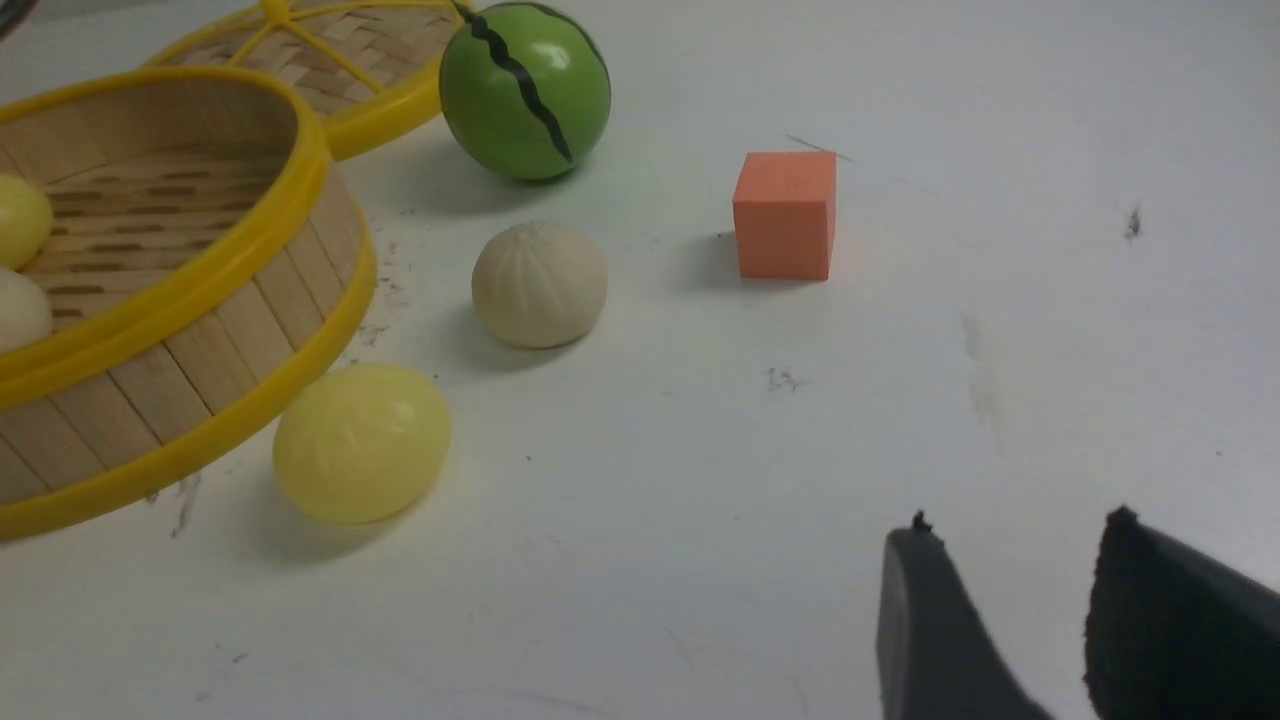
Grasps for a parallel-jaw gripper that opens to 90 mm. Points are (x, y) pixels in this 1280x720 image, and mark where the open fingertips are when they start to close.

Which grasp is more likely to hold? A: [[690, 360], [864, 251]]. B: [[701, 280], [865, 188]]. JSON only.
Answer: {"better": "B", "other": "slips"}

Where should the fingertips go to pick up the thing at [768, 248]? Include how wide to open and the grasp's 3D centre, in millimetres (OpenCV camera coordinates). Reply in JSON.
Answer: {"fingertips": [[718, 234], [865, 236]], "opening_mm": 58, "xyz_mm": [52, -56, 358]}

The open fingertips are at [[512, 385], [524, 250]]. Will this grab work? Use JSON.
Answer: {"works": true}

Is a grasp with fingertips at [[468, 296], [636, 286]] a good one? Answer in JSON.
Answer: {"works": true}

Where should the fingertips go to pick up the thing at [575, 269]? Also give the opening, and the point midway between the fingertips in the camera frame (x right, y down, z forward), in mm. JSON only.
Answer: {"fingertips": [[444, 319], [648, 294]], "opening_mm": 80, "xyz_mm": [-44, -27, 348]}

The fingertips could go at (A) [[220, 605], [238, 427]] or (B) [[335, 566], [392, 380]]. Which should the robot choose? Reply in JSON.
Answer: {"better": "B", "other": "misses"}

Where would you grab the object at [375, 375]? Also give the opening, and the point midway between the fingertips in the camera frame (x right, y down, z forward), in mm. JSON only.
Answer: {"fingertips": [[263, 526], [483, 405]], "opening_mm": 79, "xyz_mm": [-94, 29, 303]}

